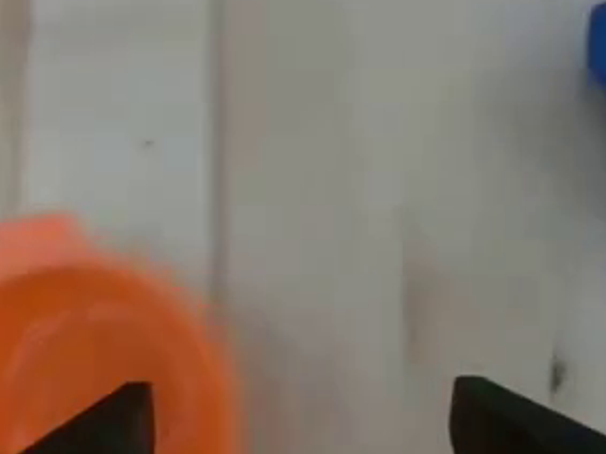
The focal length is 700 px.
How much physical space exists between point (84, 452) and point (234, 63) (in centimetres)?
10.8

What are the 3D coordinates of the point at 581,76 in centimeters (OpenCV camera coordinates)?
(6.2, -3.3, 16.4)

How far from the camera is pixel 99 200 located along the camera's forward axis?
15.5 centimetres

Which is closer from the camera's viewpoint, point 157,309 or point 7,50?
point 157,309

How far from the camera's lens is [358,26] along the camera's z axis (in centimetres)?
16.4

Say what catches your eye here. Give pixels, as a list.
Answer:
- orange measuring cup (61,401)

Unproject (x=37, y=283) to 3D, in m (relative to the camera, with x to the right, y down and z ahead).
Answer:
(-0.053, 0.011, 0.134)

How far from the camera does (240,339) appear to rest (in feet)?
0.498

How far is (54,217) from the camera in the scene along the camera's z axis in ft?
0.495

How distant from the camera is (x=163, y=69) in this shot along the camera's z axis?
0.527 ft

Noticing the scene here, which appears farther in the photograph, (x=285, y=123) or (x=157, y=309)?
(x=285, y=123)

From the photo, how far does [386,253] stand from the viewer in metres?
0.156

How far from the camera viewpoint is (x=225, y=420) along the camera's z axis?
0.140 meters

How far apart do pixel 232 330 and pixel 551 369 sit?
7.0 centimetres

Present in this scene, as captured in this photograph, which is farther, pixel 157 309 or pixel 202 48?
pixel 202 48

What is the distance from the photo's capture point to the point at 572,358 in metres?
0.154

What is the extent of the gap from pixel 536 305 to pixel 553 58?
0.056 m

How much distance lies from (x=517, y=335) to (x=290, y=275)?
0.051 meters
